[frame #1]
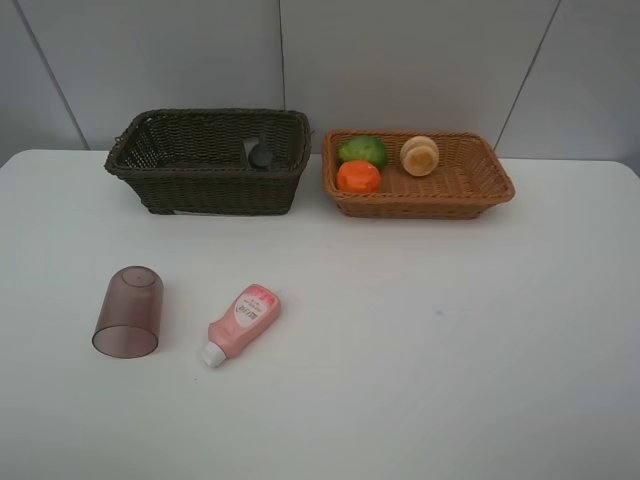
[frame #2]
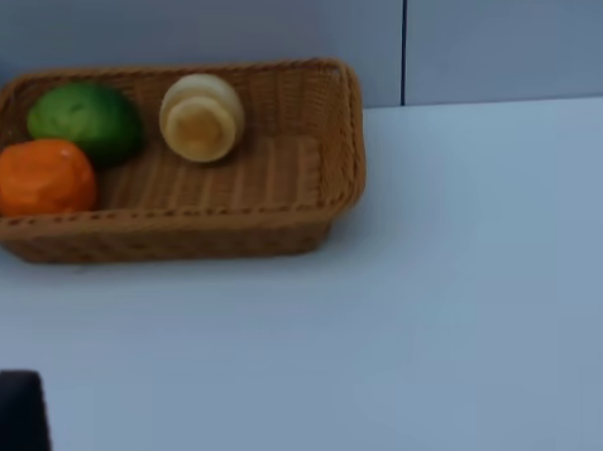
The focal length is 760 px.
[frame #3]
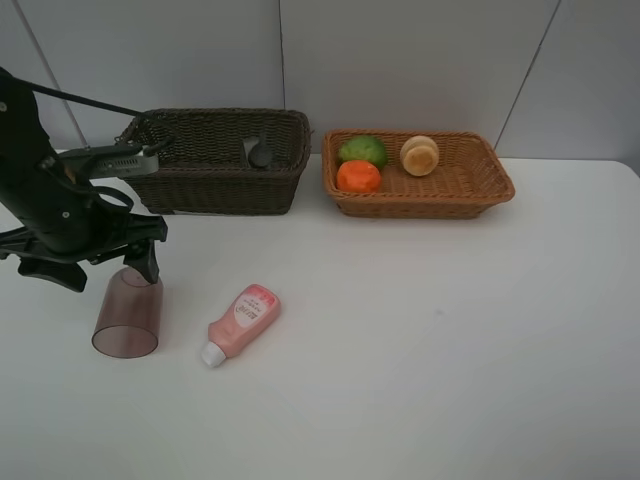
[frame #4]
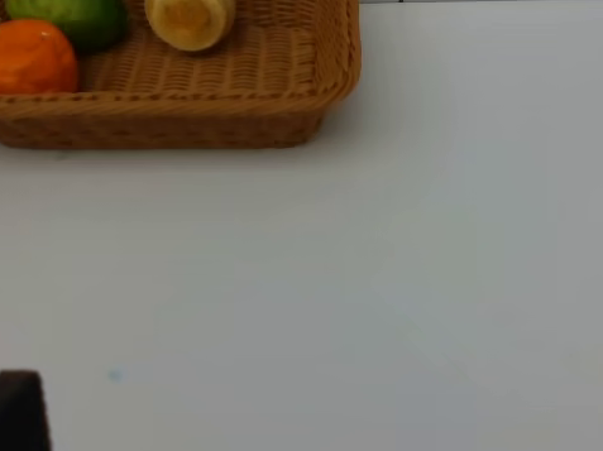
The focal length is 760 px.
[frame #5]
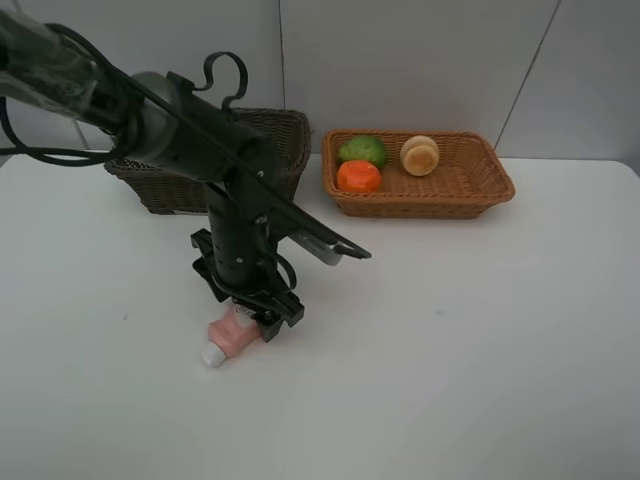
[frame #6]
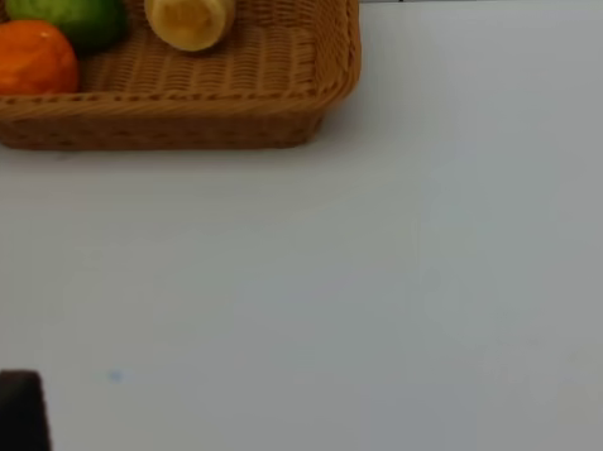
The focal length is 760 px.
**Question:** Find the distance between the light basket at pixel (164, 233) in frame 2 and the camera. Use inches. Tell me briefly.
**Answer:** 20.4 in or so.

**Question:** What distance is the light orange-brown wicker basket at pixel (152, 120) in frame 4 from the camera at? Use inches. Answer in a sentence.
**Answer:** I'd estimate 20.1 in.

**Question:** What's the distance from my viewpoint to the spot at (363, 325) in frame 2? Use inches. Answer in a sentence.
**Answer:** It's roughly 20.4 in from the lens.

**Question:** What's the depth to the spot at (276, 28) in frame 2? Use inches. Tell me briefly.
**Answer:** Approximately 25.9 in.

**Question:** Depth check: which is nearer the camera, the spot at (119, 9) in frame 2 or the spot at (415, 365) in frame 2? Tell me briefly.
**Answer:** The spot at (415, 365) in frame 2, I think.

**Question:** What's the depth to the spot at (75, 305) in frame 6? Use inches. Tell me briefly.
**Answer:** Roughly 18.5 in from the viewpoint.

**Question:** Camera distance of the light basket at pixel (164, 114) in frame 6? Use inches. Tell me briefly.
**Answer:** Roughly 19.3 in from the viewpoint.

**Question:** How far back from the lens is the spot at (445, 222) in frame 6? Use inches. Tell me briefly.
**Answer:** 19.6 in from the camera.

